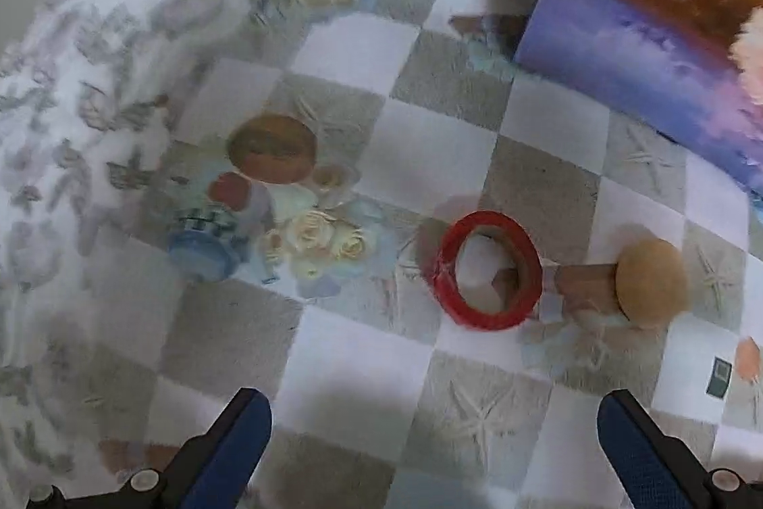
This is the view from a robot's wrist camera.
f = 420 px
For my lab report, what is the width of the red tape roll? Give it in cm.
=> 5.4 cm or so.
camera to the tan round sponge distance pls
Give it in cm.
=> 20.8 cm.
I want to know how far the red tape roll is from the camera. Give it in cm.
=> 19.9 cm or so.
